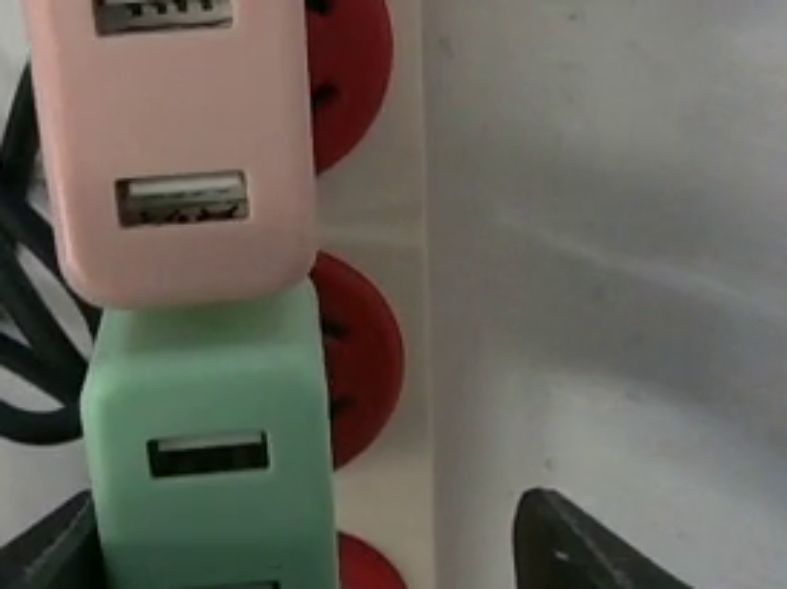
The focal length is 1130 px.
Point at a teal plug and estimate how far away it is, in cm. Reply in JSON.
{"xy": [208, 435], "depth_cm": 11.8}
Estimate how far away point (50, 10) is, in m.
0.107
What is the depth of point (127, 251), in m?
0.114
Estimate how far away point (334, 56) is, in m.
0.144
